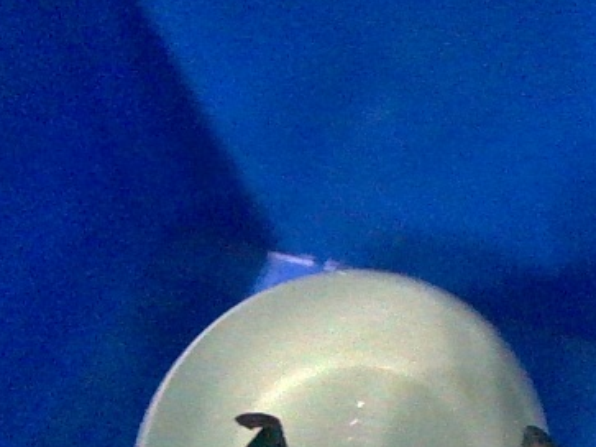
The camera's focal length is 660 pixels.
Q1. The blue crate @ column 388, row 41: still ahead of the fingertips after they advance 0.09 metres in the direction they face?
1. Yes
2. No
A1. 1

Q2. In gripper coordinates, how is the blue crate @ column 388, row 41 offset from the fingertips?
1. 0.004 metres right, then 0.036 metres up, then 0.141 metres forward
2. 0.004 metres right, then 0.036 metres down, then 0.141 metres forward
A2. 1

